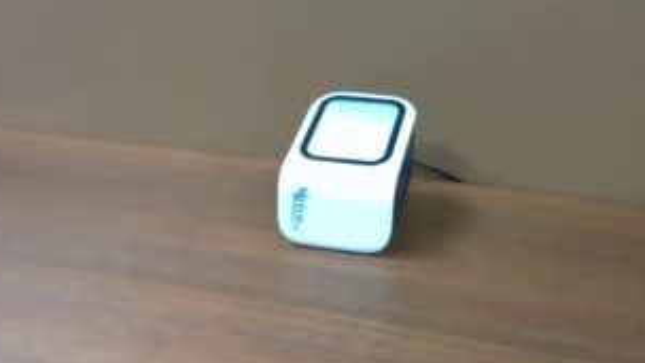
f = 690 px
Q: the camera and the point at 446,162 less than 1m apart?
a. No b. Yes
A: b
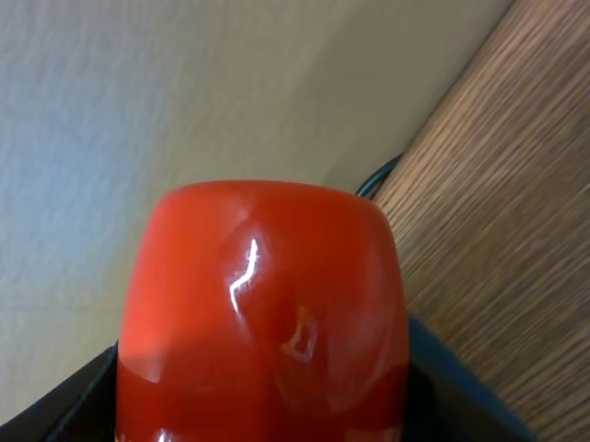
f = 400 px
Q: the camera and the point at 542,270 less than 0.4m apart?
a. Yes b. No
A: a
